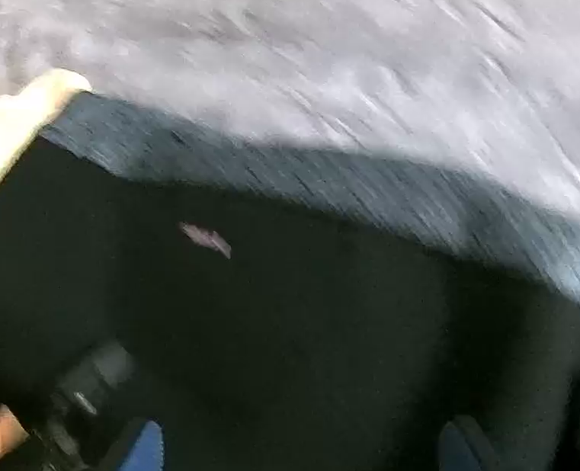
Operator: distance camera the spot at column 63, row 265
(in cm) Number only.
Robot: 23.0
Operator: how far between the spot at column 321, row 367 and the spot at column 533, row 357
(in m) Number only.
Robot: 0.086
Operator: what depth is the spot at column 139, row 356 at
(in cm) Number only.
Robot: 21.1
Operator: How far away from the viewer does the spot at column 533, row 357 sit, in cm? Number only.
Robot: 15.9
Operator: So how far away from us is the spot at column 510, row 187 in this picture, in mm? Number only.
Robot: 195
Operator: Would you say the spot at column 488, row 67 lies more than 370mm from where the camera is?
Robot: No
